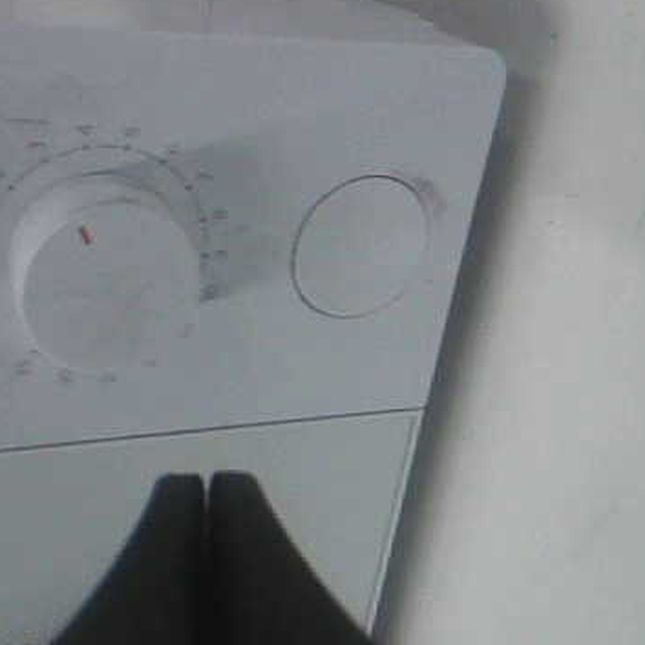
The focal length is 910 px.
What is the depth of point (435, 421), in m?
0.266
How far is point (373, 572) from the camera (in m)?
0.262
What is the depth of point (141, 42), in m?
0.177
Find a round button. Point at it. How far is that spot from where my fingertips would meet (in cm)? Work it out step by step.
Where the fingertips would meet: at (201, 540), depth ≈ 12.0 cm
Round button: at (359, 245), depth ≈ 21.2 cm
Ahead = object depth - fingertip depth = 21.2 - 12.0 = 9.2 cm
Right of the fingertips ≈ 3.7 cm
Down from the fingertips ≈ -4.5 cm
Distance = sqrt(ahead^2 + right^2 + down^2) = sqrt(9.2^2 + 3.7^2 + (-4.5)^2) = 10.9 cm
